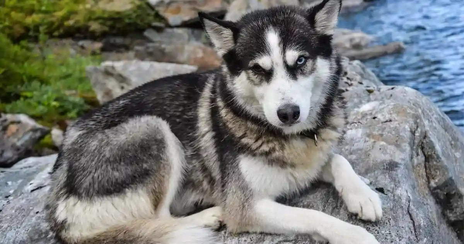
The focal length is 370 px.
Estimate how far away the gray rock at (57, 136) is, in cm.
450.0
